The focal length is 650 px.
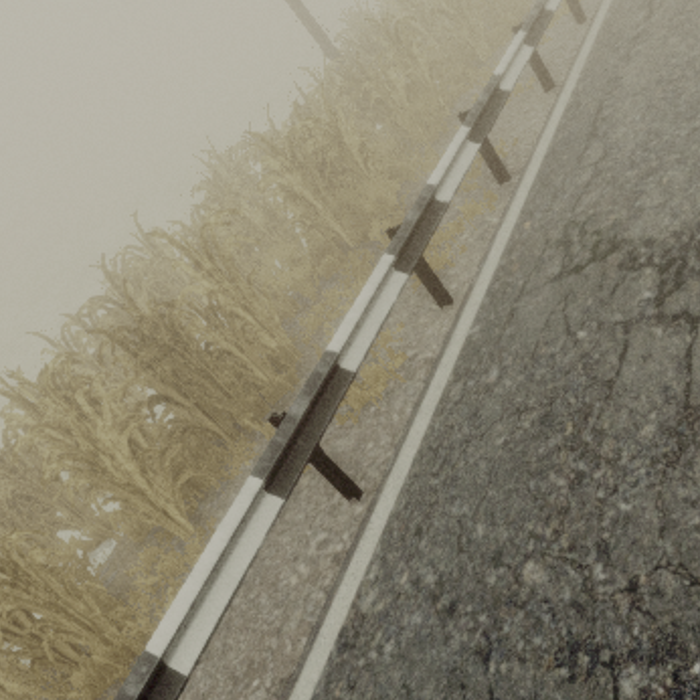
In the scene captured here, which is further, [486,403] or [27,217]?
[27,217]

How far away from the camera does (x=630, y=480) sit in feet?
10.5

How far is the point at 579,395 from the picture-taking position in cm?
382

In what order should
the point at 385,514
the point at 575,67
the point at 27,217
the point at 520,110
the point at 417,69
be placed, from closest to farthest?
the point at 385,514, the point at 575,67, the point at 520,110, the point at 417,69, the point at 27,217

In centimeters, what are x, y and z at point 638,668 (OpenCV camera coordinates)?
(113, 123, 262)

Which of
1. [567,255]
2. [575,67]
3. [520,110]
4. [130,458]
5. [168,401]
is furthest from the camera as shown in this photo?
[520,110]

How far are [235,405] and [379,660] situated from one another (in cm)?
330

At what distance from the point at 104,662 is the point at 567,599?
3434 millimetres

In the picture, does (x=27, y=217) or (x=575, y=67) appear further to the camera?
(x=27, y=217)

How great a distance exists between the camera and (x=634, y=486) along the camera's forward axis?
3178 millimetres

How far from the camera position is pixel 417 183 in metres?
8.47

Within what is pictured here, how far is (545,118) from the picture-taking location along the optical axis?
7365 mm

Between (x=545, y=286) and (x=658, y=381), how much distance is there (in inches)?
57.6

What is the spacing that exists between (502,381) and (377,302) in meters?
1.10

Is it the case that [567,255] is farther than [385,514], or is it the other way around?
[567,255]

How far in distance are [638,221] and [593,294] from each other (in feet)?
2.45

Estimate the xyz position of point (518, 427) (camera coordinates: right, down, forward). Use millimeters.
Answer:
(1024, 450, 3955)

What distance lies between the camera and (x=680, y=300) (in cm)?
382

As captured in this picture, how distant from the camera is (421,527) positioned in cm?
392

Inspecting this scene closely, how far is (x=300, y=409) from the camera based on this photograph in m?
4.10

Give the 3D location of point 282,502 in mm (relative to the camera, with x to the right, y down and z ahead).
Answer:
(-396, 876, 3899)

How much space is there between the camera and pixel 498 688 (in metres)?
2.94

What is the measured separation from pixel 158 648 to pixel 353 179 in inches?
250
